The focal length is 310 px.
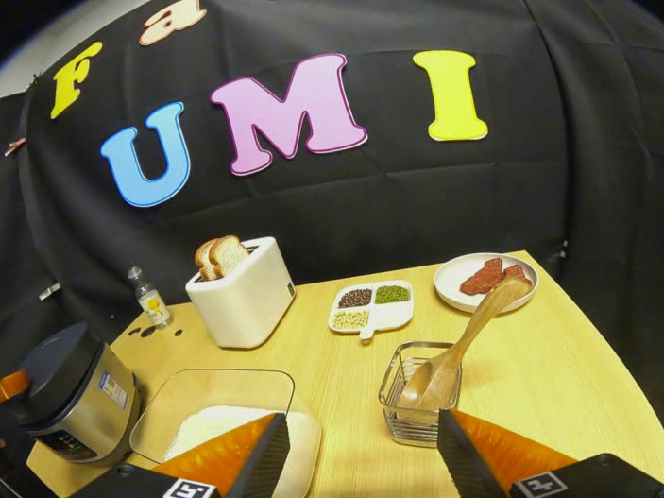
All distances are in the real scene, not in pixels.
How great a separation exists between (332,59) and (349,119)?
201 mm

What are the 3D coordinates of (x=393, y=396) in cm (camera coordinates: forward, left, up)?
(27.3, -6.2, -17.1)

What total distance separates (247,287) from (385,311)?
253mm

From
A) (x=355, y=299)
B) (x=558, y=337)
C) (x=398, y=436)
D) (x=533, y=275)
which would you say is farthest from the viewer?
(x=355, y=299)

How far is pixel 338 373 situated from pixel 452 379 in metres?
0.209

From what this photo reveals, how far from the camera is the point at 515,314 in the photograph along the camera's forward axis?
417mm

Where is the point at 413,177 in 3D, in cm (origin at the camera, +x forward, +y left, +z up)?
(72.4, -19.9, 20.9)

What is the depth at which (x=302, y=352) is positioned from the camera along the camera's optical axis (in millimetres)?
488

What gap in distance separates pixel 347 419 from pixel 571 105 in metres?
1.026

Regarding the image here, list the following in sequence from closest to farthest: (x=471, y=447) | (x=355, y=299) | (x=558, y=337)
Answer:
1. (x=471, y=447)
2. (x=558, y=337)
3. (x=355, y=299)

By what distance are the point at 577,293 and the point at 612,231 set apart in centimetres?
27.8

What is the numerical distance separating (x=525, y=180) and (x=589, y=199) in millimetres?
220

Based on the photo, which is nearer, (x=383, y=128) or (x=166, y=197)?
(x=383, y=128)

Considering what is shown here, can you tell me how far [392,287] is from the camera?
0.599 metres

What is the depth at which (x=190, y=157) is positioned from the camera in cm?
72.9

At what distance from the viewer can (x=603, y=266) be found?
62.1cm

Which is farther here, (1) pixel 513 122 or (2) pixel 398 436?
(1) pixel 513 122

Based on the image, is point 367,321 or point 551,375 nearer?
point 551,375

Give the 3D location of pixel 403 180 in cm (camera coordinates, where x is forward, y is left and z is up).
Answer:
(72.9, -17.5, 19.7)

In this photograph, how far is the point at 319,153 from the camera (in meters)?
0.715

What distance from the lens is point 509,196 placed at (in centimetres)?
72.2

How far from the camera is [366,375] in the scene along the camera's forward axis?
394 mm

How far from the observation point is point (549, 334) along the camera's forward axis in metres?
0.344
